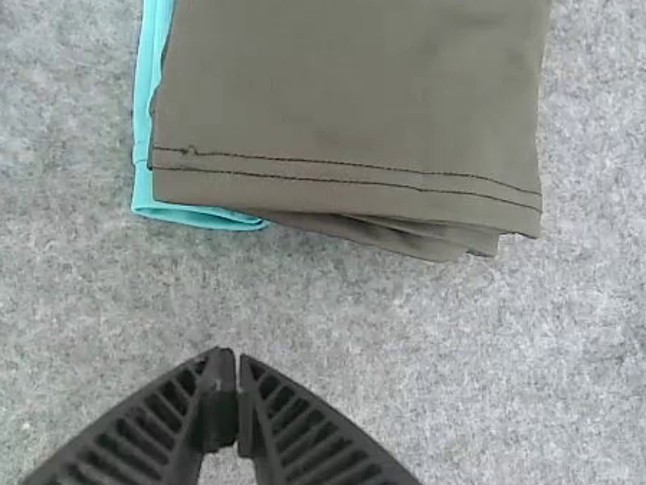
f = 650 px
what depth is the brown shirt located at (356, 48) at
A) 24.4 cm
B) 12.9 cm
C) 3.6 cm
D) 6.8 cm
A
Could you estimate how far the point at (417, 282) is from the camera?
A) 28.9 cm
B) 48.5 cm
A
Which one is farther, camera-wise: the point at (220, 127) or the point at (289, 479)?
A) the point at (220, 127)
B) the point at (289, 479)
A
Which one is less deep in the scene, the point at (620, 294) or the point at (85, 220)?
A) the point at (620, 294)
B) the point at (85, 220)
B
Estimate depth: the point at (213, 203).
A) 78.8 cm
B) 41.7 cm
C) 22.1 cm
C
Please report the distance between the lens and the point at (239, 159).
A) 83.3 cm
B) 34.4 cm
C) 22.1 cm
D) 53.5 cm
C
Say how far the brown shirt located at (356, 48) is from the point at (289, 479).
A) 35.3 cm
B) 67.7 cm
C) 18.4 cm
C
